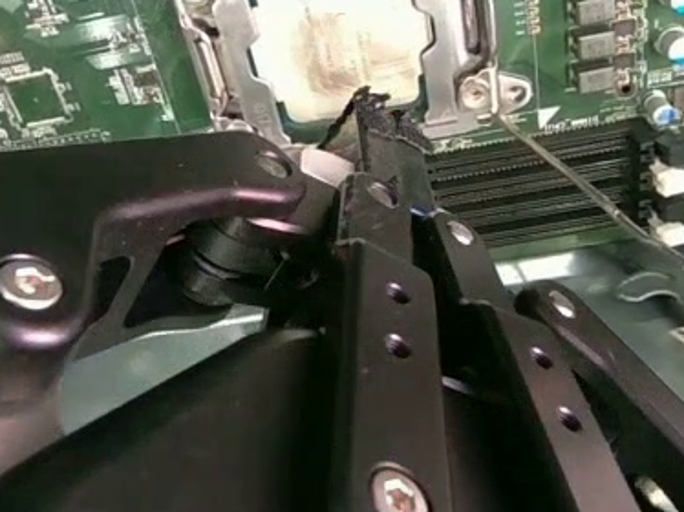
Any idea how far the spot at pixel (428, 72) is from the spot at pixel (198, 304) (centimeters)? A rough figure will do. Just the number.
Answer: 11
Is the spot at pixel (70, 176) further away from the camera than the spot at pixel (428, 72)?
Answer: nope
For the log: distance between the spot at pixel (70, 176) and the spot at pixel (571, 10) (centimeters)? A rough figure will do. Just the number.
Answer: 15
In this image, which is closer: the spot at pixel (26, 165) or the spot at pixel (474, 286)?
Answer: spot at pixel (26, 165)
How far does the spot at pixel (198, 304) lie from the point of view of this shot (centimeters)? A rough figure will do. Just the number.
Answer: 11
Looking at this photo, what's the depth of the spot at pixel (149, 41) (centimeters)? A rough figure will do. Just the number.
Answer: 20
Determine the distance from the spot at pixel (149, 41) to the spot at pixel (474, 286). (Unit: centimeters) A rough figure will do. Just the number.
Answer: 13
At what distance from the camera does the spot at pixel (571, 10) appear (centimeters)? A rough figure will do. Just the number.
Answer: 19
